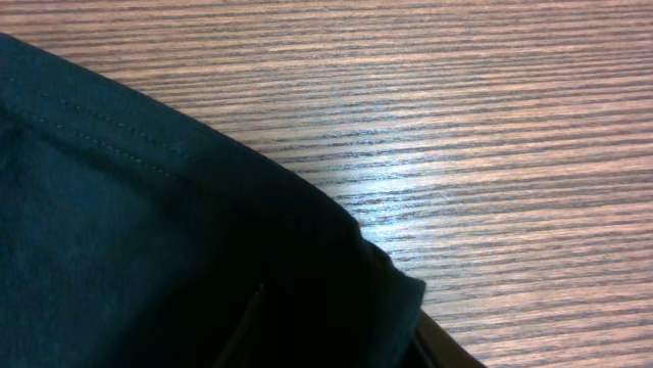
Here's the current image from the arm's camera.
Give me the depth of the surface at (79,314). (Unit: cm) Number only.
=> 9.6
How far away does the surface at (293,76) sit from the point where this was shot, in cm? Number only.
=> 11.5
What depth would a depth sensor at the camera report for the surface at (410,102), in cm? Number only.
=> 11.7
How far is the surface at (192,76) from me, looking through this camera, in cm? Number only.
=> 11.3
From the surface at (359,15), how far is the surface at (482,287), in cm? Number only.
=> 10.4
Estimate, in the real 3D scene, the distance from the surface at (410,102) to the surface at (79,314). (Unit: cm) Number only.
=> 12.4
distance from camera to the surface at (482,287), in cm? Number only.
=> 11.0
